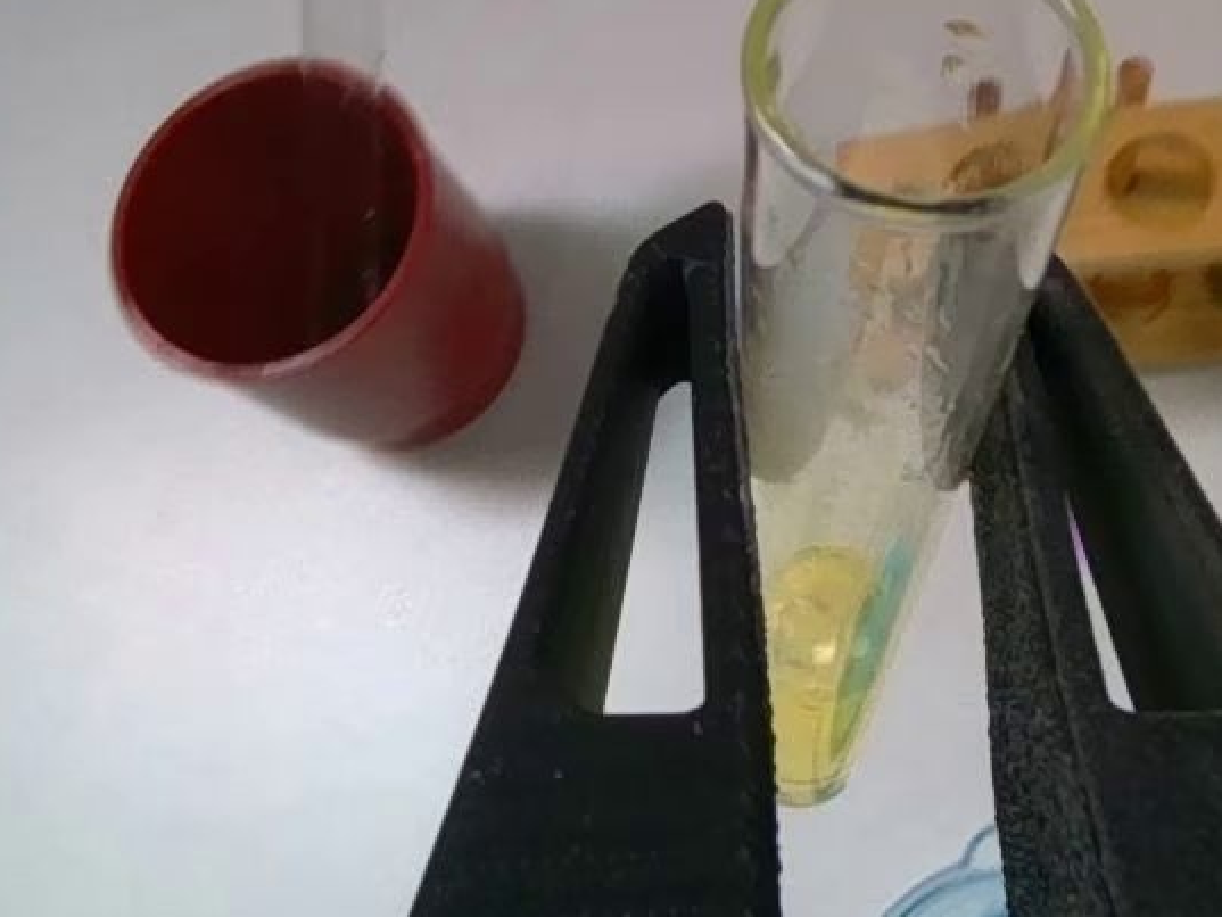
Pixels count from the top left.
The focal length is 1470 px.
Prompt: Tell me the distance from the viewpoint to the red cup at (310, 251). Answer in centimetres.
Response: 42.1

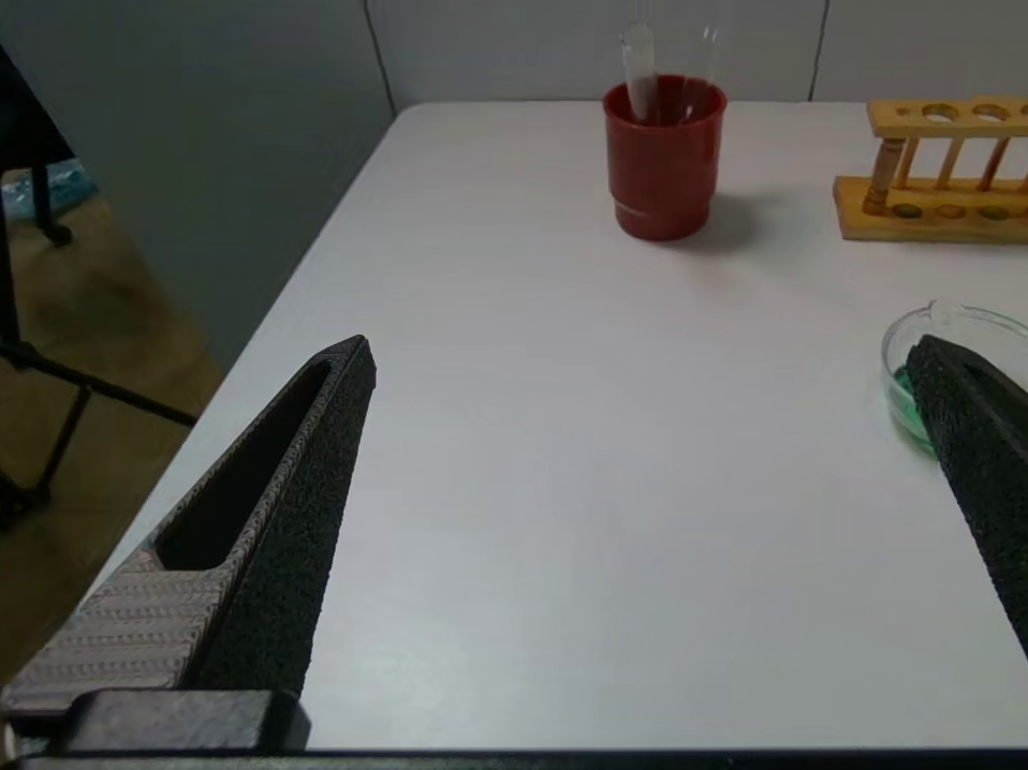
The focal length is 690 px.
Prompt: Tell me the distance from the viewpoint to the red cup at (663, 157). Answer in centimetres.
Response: 44.6

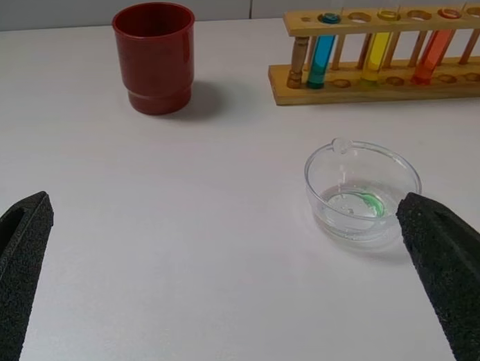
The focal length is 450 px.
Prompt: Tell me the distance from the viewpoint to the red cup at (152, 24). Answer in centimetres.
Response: 47.8

